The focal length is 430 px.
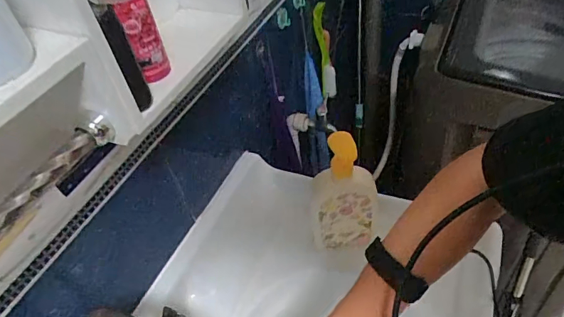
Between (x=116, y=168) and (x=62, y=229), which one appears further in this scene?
(x=116, y=168)

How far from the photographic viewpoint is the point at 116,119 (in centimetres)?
37.9

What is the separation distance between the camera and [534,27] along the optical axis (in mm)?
1010

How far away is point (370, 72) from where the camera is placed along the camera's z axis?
49.62 inches

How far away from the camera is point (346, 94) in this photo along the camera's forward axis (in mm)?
1271

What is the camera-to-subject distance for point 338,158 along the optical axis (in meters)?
0.582

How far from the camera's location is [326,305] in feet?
2.336

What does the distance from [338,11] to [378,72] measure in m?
0.280

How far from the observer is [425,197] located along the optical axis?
0.403 meters

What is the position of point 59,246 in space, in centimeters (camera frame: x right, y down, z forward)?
(-22.8, 9.2, 46.4)

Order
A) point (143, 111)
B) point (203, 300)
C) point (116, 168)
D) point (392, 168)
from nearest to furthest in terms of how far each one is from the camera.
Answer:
point (143, 111) < point (116, 168) < point (203, 300) < point (392, 168)

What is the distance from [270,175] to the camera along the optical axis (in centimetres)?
79.4

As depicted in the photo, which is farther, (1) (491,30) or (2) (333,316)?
(1) (491,30)

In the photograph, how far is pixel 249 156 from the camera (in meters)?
0.808

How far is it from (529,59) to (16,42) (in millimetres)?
1126

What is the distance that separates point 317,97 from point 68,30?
680mm

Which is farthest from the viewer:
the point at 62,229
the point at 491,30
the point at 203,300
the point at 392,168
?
the point at 392,168

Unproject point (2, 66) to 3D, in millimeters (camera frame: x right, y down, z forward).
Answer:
(-171, -56, 286)

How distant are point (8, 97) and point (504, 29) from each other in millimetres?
1051

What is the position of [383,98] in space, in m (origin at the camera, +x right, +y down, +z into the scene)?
(0.330, -0.191, 1.346)

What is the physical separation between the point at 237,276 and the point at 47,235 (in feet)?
1.070

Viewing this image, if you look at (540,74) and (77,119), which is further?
(540,74)

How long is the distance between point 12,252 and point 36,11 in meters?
0.229
